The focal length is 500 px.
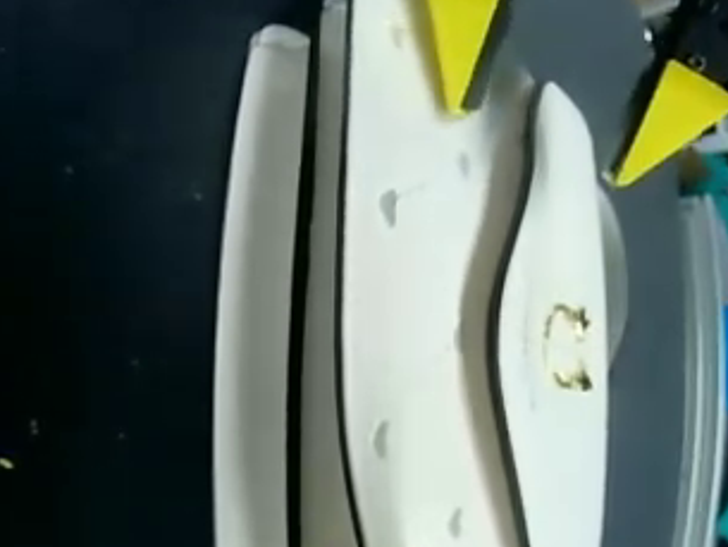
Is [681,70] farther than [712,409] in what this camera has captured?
No

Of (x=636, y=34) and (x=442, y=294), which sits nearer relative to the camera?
(x=442, y=294)

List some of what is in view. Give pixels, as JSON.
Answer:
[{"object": "small gold clasp", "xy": [566, 342]}]

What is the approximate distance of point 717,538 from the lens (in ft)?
2.069

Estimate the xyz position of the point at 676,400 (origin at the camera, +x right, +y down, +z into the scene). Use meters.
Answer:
(0.301, 0.109, 0.409)

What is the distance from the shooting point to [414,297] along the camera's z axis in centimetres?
11.2

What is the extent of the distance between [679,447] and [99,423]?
0.505 m

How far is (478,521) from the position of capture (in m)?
0.115

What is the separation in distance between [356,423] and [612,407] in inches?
10.09

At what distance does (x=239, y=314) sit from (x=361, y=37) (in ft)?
0.252

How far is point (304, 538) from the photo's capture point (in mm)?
110

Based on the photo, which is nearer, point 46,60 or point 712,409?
point 46,60

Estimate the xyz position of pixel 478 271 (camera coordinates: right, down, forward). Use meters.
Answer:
(0.030, -0.001, 0.130)

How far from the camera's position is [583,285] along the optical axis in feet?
0.538

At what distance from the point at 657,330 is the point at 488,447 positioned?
33.3 centimetres

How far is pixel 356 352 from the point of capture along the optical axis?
0.322 feet

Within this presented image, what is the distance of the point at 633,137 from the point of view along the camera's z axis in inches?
4.78

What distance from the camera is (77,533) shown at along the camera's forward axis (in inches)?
3.60
